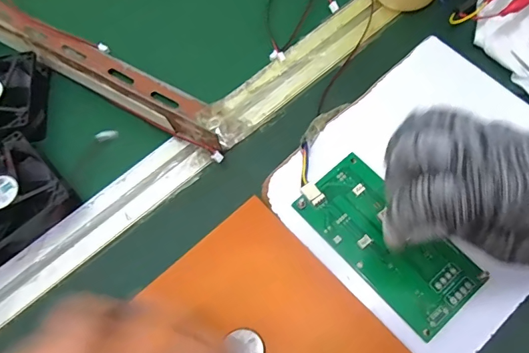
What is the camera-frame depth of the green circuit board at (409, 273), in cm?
30.1
